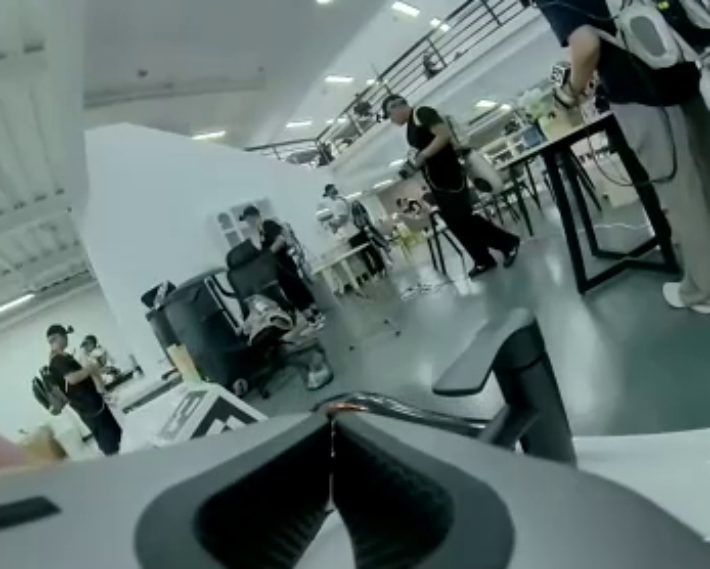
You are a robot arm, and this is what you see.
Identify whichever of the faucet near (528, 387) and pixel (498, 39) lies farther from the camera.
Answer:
Pixel (498, 39).
